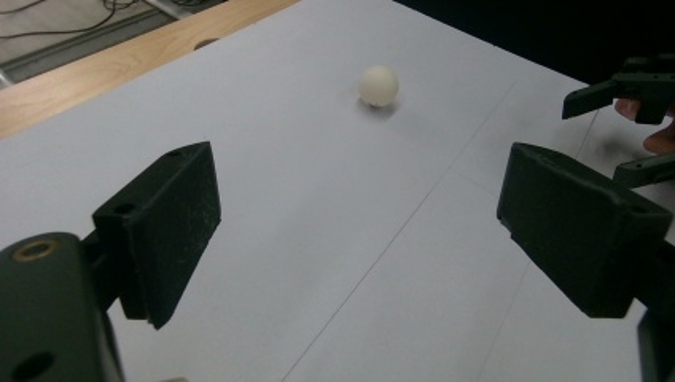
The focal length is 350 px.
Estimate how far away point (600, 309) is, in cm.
7.2
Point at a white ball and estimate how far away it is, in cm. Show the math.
Pixel: (378, 86)
Opposite edges: (378, 66), (378, 105)
Span in pixels = 105 − 66 = 39 px
True span ≈ 3.7 cm
Distance = focal length × true span ÷ span in pixels = 350 × 3.7 ÷ 39 = 33.2 cm
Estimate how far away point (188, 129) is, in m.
0.307
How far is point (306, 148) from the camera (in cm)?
30.9
